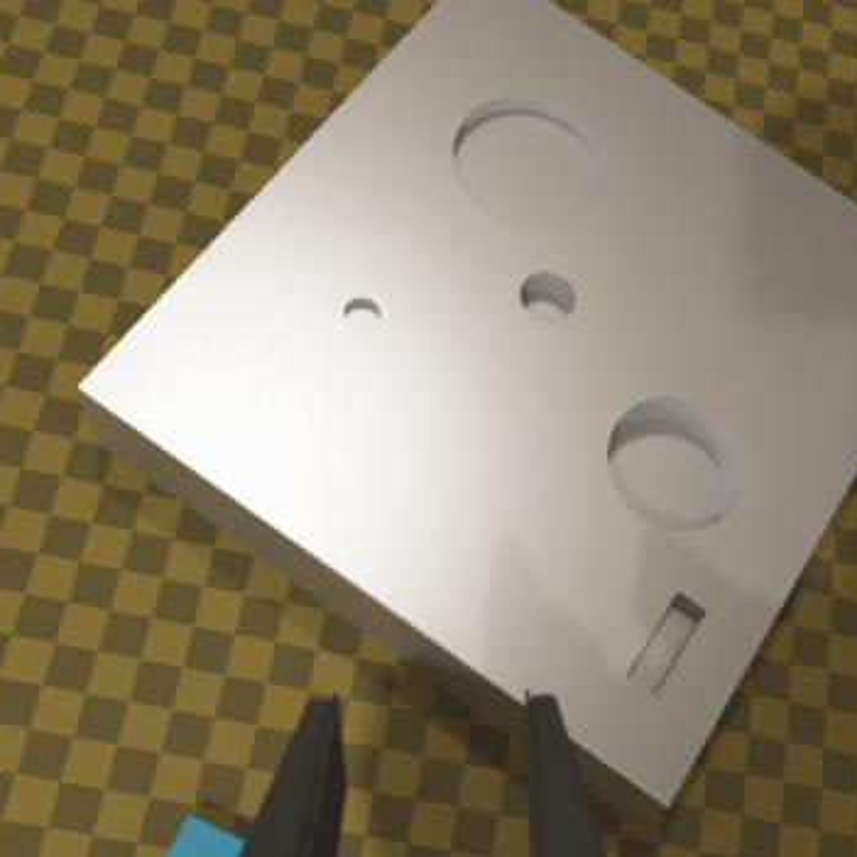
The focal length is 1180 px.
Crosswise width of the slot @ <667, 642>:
0.9 centimetres
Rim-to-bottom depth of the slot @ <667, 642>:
0.7 centimetres
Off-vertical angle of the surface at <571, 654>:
90 degrees
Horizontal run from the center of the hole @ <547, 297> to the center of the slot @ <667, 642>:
9.7 centimetres
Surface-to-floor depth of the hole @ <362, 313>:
0.4 centimetres
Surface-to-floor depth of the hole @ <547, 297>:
1.1 centimetres
